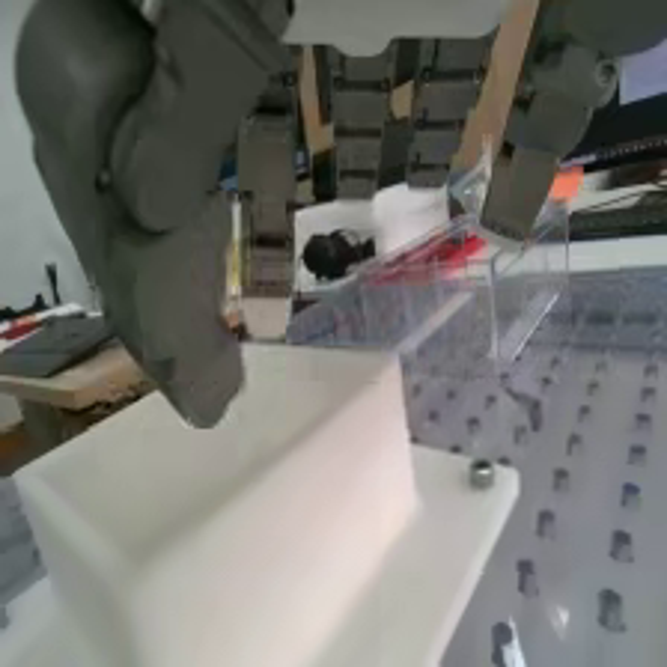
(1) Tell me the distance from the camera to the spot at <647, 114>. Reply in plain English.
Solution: The camera sees the spot at <647, 114> at a depth of 0.838 m.
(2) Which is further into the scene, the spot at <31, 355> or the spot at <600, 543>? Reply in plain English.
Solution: Between the spot at <31, 355> and the spot at <600, 543>, the more distant from the lens is the spot at <31, 355>.
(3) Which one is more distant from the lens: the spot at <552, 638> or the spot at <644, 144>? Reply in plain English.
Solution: In terms of distance to the camera, between the spot at <552, 638> and the spot at <644, 144> the larger belongs to the spot at <644, 144>.
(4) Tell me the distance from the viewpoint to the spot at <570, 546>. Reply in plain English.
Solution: From the viewpoint of this photo, the spot at <570, 546> is 0.142 m away.
